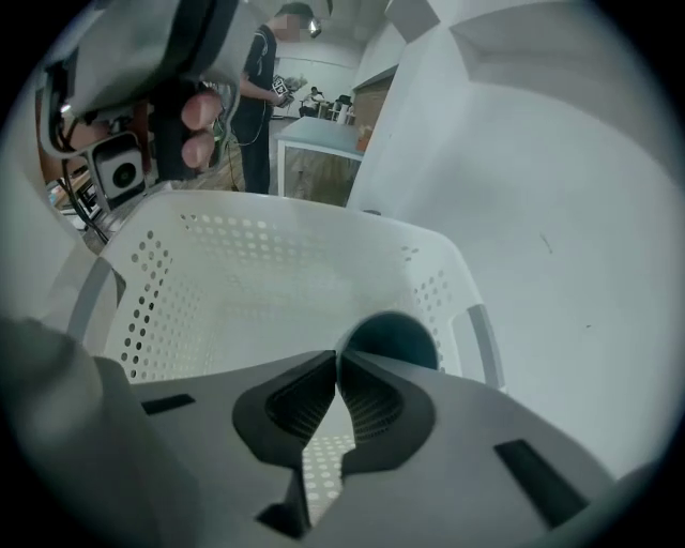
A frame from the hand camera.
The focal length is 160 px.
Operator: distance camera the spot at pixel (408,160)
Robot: Roughly 60.5cm
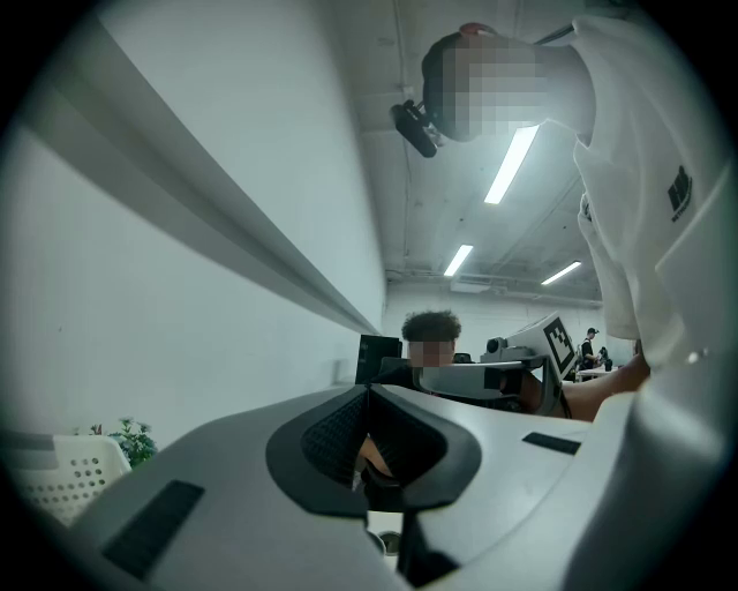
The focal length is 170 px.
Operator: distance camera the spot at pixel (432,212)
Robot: Roughly 273.1cm
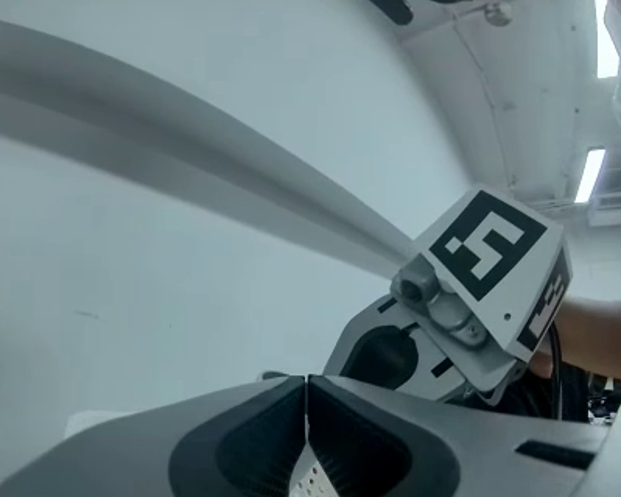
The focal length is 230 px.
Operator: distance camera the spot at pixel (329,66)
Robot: Roughly 70.3cm
